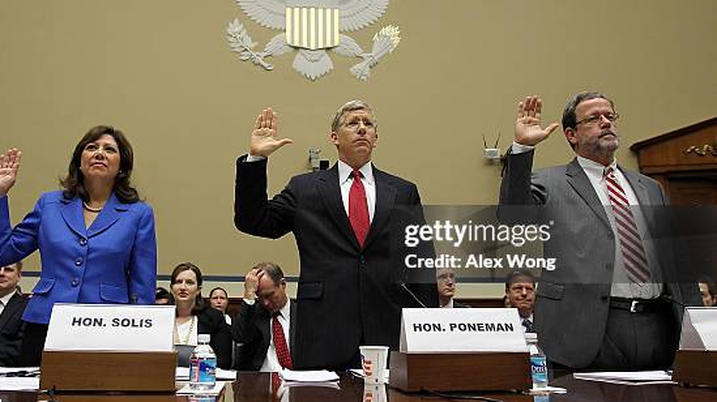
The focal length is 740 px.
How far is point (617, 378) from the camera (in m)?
1.740
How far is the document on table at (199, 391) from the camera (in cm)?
144.2
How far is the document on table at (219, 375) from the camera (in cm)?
179.3
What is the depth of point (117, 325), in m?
1.468
